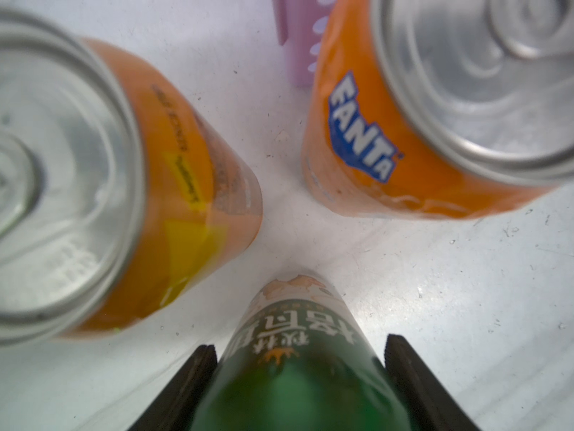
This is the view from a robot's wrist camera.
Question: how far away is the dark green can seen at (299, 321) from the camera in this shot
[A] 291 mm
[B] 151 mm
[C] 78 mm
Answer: [C] 78 mm

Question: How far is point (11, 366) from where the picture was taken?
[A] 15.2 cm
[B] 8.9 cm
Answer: [A] 15.2 cm

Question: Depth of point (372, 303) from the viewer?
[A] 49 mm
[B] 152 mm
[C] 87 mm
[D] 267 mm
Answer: [B] 152 mm

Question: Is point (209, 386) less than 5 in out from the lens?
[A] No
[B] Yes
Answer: [B] Yes

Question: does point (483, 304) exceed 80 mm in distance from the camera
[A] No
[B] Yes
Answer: [B] Yes

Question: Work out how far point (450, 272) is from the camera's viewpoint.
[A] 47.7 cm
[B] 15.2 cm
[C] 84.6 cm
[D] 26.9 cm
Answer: [B] 15.2 cm

